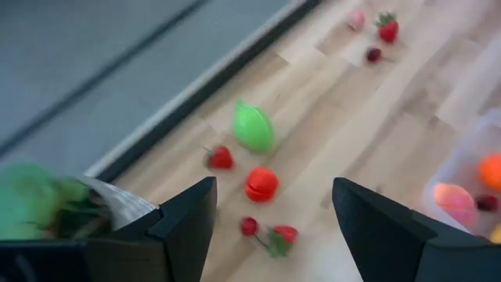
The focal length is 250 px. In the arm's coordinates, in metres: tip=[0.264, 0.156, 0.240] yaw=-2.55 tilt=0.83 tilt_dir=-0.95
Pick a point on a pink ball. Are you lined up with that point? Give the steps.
Pink ball: at (355, 16)
Where the gripper would land if lowered vertically: (268, 244)
Offset right in the image: about 0.162 m
Offset up in the image: about 0.362 m
Image right, in the arm's axes = (cos(yaw), sin(yaw)) = (cos(-2.55), sin(-2.55)) = (-0.830, -0.558)
Image up, in the arm's axes = (-sin(yaw), cos(yaw)) = (0.558, -0.830)
Move = offset right * image right + offset up * image up = 0.162 * (-0.830, -0.558) + 0.362 * (0.558, -0.830) = (0.068, -0.391) m
New position = tip + move = (0.264, 0.156) + (0.068, -0.391) = (0.332, -0.235) m
Distance to move = sqrt(0.068^2 + (-0.391)^2) = 0.397 m
Lined up (within 0.02 m)? 0.397 >= 0.02, so no
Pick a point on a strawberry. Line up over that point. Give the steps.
Strawberry: at (220, 160)
Where the gripper would land if lowered vertically: (268, 244)
Offset right in the image: about -0.061 m
Offset up in the image: about 0.103 m
Image right, in the arm's axes = (cos(yaw), sin(yaw)) = (cos(-2.55), sin(-2.55)) = (-0.830, -0.558)
Image up, in the arm's axes = (-sin(yaw), cos(yaw)) = (0.558, -0.830)
Move = offset right * image right + offset up * image up = -0.061 * (-0.830, -0.558) + 0.103 * (0.558, -0.830) = (0.108, -0.051) m
New position = tip + move = (0.264, 0.156) + (0.108, -0.051) = (0.372, 0.105) m
Distance to move = sqrt(0.108^2 + (-0.051)^2) = 0.119 m
Lined up already (within 0.02 m)? 0.119 >= 0.02, so no
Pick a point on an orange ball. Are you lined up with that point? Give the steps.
Orange ball: at (261, 183)
Where the gripper would land if lowered vertically: (268, 244)
Offset right in the image: about -0.006 m
Offset up in the image: about 0.066 m
Image right, in the arm's axes = (cos(yaw), sin(yaw)) = (cos(-2.55), sin(-2.55)) = (-0.830, -0.558)
Image up, in the arm's axes = (-sin(yaw), cos(yaw)) = (0.558, -0.830)
Move = offset right * image right + offset up * image up = -0.006 * (-0.830, -0.558) + 0.066 * (0.558, -0.830) = (0.042, -0.051) m
New position = tip + move = (0.264, 0.156) + (0.042, -0.051) = (0.306, 0.105) m
Distance to move = sqrt(0.042^2 + (-0.051)^2) = 0.066 m
Lined up (within 0.02 m)? 0.066 >= 0.02, so no
